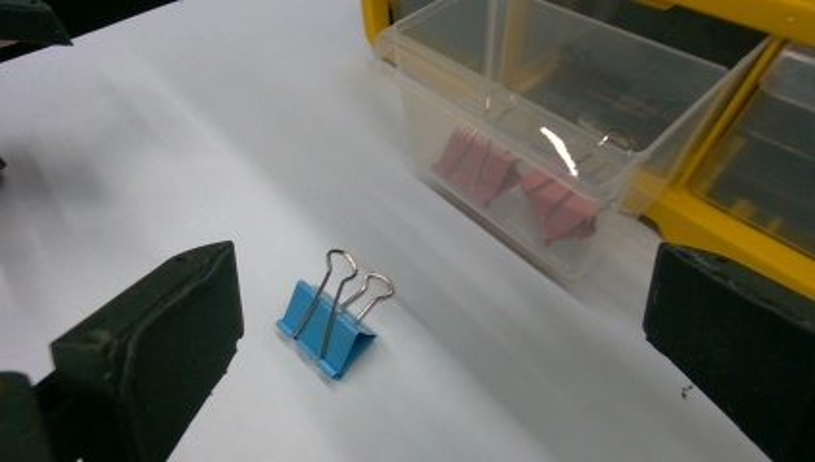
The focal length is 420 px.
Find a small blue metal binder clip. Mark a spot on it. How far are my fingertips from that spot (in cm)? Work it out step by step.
Where the fingertips would meet: at (439, 254), depth ≈ 11.2 cm
Small blue metal binder clip: at (331, 335), depth ≈ 18.8 cm
Ahead = object depth - fingertip depth = 18.8 - 11.2 = 7.6 cm
Right of the fingertips ≈ -4.3 cm
Down from the fingertips ≈ 4.1 cm
Straight-line distance = sqrt(ahead^2 + right^2 + down^2) = sqrt(7.6^2 + (-4.3)^2 + 4.1^2) = 9.6 cm
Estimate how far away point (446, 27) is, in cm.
19.8
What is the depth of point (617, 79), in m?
0.18
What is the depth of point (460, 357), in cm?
19.5
